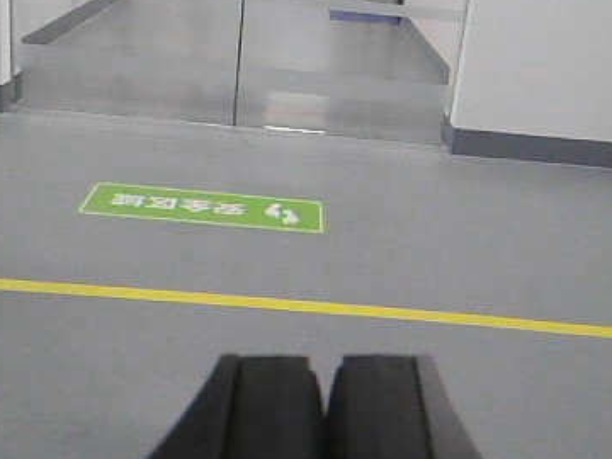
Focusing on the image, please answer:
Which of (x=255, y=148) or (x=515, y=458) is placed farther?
(x=255, y=148)

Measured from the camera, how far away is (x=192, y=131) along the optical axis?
3.354 metres

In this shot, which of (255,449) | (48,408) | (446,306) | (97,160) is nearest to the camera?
(255,449)

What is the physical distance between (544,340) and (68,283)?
3.873ft

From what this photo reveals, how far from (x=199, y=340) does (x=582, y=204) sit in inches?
66.30

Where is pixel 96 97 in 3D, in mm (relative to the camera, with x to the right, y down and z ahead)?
(-869, -547, 3432)

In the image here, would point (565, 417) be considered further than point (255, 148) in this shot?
No

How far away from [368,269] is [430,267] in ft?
0.623

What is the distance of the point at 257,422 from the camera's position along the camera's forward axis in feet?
0.374

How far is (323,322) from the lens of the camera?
79.90 inches

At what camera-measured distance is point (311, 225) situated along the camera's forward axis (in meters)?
2.580

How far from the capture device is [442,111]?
11.364 feet

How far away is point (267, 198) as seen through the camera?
9.063 feet

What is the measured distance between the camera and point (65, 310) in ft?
6.433

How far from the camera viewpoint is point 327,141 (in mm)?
3405

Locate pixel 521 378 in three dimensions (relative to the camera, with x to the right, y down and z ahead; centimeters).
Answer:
(48.1, 33.1, 189.1)

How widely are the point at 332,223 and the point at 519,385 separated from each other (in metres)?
0.917

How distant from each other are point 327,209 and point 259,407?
2585 mm

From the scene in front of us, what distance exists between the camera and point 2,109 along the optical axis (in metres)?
3.358

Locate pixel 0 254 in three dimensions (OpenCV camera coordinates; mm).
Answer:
(-795, 63, 2194)

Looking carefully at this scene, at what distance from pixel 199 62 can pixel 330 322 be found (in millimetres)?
1698

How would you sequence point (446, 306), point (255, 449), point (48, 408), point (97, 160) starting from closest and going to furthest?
point (255, 449)
point (48, 408)
point (446, 306)
point (97, 160)
